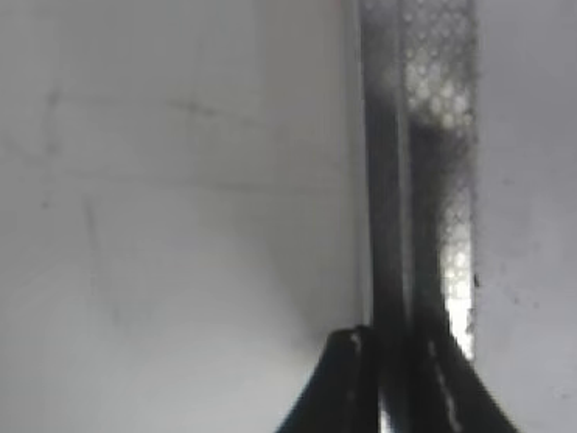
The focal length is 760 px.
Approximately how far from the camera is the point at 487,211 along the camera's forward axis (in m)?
0.106

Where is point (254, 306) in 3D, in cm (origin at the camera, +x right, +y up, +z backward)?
(-0.5, -1.4, -11.8)

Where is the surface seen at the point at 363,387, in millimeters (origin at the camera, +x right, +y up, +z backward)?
(10, -22, -99)

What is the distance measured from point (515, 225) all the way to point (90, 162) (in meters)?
0.060

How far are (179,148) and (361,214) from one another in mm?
27

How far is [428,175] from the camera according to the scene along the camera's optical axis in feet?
0.342

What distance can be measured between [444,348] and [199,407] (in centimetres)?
4.0

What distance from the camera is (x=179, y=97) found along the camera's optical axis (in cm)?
10.7

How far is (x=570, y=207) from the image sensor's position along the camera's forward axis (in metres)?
0.105

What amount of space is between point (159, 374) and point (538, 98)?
0.230 feet

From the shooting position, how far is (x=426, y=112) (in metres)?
0.101

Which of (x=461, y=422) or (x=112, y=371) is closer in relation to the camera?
(x=461, y=422)

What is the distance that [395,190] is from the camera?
4.15 inches

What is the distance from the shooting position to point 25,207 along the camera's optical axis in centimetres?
11.3

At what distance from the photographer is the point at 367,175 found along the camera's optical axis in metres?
0.105

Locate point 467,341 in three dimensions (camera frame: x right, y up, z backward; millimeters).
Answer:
(27, -19, -113)

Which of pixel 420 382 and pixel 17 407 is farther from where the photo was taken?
pixel 17 407

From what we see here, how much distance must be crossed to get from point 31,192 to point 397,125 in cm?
5.2

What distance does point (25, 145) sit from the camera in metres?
0.109
